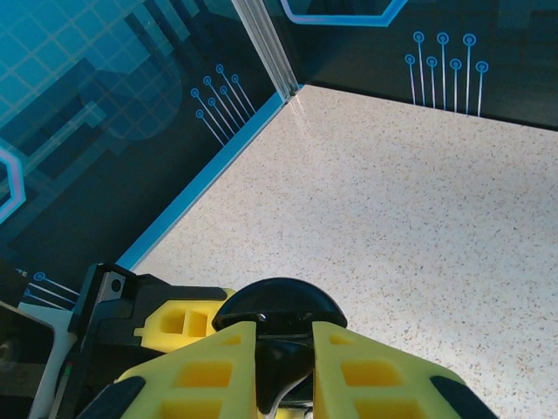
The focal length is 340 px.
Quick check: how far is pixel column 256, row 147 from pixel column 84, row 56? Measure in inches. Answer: 13.2 in.
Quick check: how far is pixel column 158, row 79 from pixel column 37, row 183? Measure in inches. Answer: 10.7 in.
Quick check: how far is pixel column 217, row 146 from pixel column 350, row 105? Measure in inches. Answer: 11.9 in.
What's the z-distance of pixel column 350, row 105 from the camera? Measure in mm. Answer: 668 mm.
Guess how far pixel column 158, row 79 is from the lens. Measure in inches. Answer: 24.5 in.
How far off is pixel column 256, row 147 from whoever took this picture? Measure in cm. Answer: 71.4 cm.
